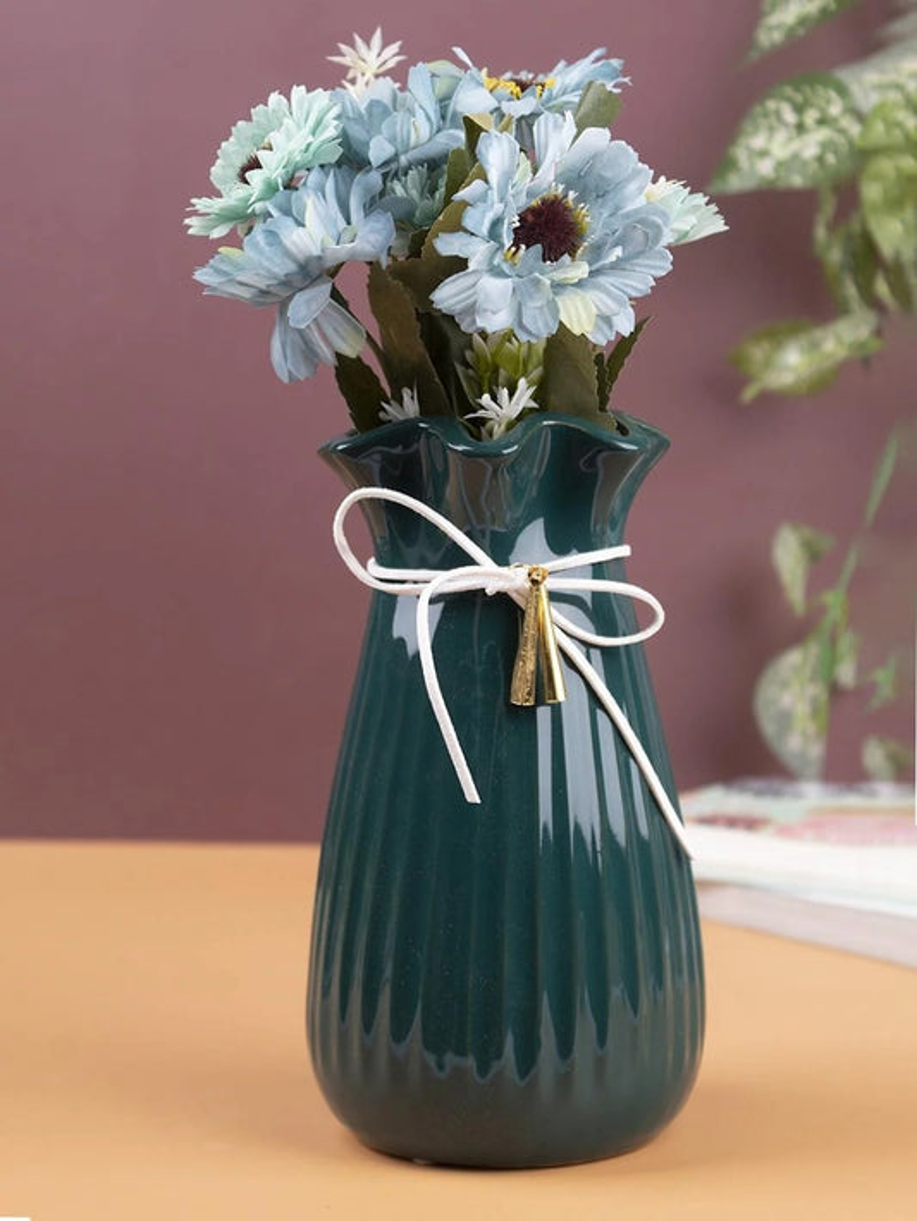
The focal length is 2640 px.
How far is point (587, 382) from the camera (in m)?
0.694
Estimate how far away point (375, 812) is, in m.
0.704
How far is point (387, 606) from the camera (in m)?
0.720
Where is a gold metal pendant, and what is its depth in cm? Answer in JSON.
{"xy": [537, 647], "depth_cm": 69.0}
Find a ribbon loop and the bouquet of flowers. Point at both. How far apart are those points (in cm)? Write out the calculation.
Ribbon loop: pixel (537, 626), depth ≈ 69.0 cm
Bouquet of flowers: pixel (449, 236), depth ≈ 66.2 cm
Offset across the image ≈ 10.1 cm
Depth offset = 69.0 − 66.2 = 2.8 cm
Total distance = √(offset across the image² + depth offset²) = √(10.1² + 2.8²) = 10.5 cm
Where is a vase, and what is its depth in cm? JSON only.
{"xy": [523, 879], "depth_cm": 68.9}
